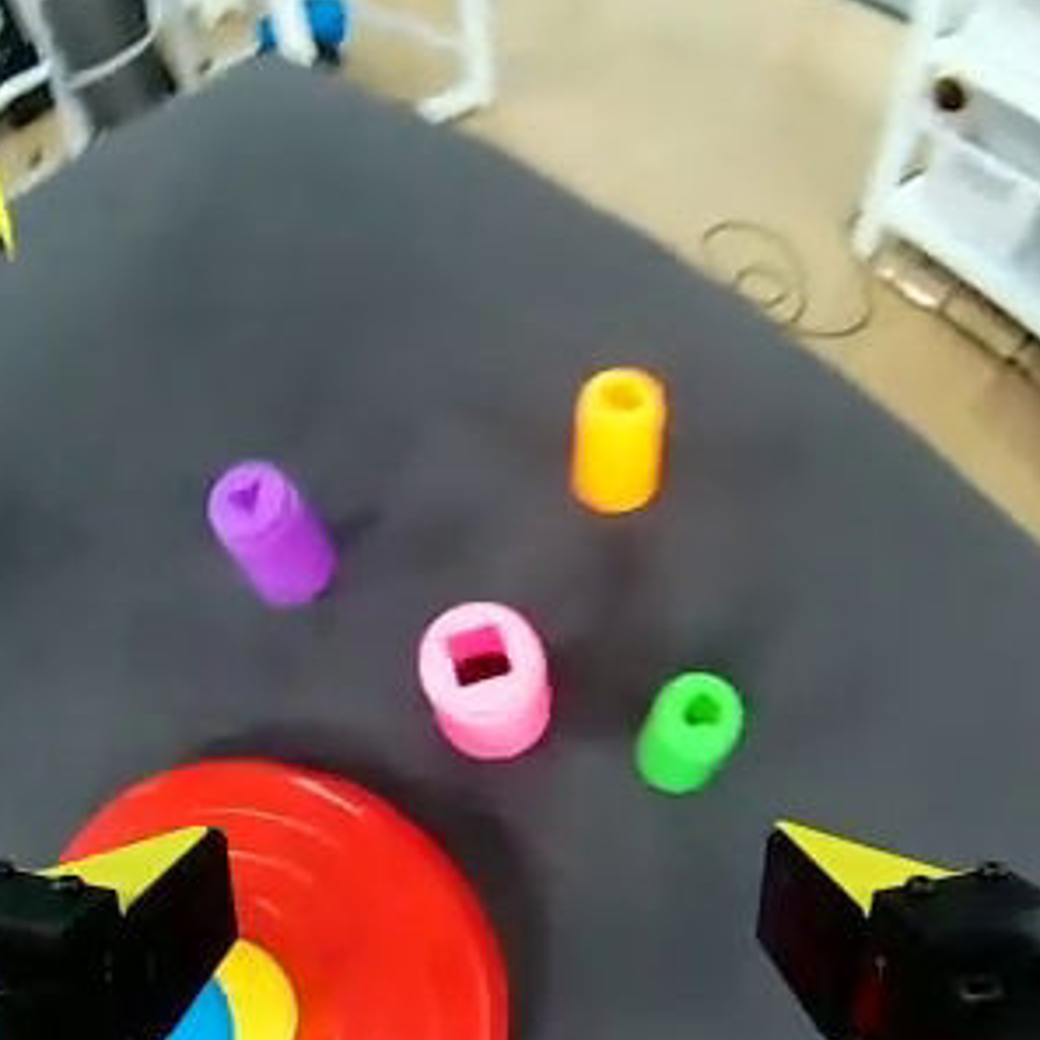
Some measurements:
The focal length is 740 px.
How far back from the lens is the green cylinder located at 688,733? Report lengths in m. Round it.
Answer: ~0.21 m
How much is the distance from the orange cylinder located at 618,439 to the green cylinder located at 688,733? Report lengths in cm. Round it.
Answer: ~11 cm
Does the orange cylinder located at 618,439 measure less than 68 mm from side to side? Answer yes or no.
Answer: yes
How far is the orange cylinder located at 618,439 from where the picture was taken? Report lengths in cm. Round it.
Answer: ~26 cm
